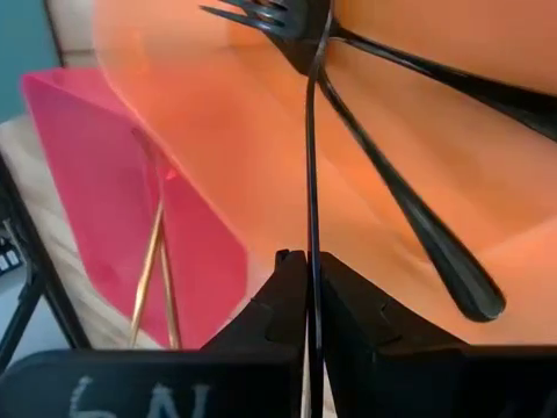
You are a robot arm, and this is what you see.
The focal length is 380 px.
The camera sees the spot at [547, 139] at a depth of 5.1 in.
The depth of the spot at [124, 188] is 12.1 in.
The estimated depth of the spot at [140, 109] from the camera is 6.4 in.
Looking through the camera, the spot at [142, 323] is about 11.6 in away.
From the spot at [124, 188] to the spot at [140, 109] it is 6.3 in.
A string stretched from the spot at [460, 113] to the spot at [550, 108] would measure 1.1 in.
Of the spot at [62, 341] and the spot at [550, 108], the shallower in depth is the spot at [550, 108].
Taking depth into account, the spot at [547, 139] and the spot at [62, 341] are 35.7 in apart.
